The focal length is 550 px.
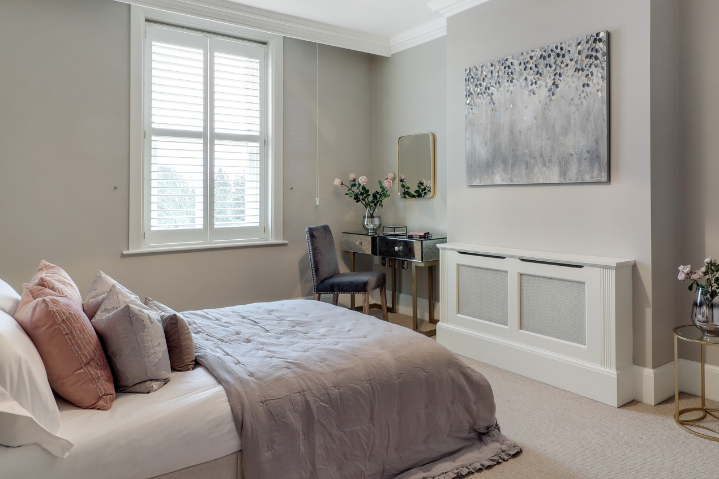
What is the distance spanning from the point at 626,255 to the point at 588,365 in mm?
672

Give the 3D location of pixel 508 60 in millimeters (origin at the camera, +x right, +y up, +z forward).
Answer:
(1025, 1229, 3598)

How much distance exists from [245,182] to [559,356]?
310 centimetres

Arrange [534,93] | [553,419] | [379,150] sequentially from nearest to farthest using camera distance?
[553,419]
[534,93]
[379,150]

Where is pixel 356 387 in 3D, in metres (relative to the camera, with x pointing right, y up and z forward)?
(0.00, -0.57, 2.21)

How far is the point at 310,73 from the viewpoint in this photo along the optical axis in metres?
5.25

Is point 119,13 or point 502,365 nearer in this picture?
point 502,365

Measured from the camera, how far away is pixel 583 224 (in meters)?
3.25

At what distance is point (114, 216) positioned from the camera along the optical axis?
175 inches

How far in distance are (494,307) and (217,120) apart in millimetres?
2862

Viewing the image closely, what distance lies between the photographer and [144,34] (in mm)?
4483

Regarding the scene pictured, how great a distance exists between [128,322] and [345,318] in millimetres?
1178

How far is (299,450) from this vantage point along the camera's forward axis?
2.05 metres

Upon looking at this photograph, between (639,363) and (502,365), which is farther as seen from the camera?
(502,365)

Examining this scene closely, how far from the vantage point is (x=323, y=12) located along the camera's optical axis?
15.0 ft

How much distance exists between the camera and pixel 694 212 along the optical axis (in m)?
2.97

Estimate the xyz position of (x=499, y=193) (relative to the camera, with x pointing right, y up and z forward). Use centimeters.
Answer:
(99, 33, 379)

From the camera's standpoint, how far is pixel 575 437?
8.71ft

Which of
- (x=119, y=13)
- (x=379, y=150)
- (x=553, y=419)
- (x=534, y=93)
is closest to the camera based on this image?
(x=553, y=419)

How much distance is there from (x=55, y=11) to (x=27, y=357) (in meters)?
3.27

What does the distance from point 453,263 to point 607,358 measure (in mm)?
1345

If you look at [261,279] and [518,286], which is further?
[261,279]

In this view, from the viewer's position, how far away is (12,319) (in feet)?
6.73
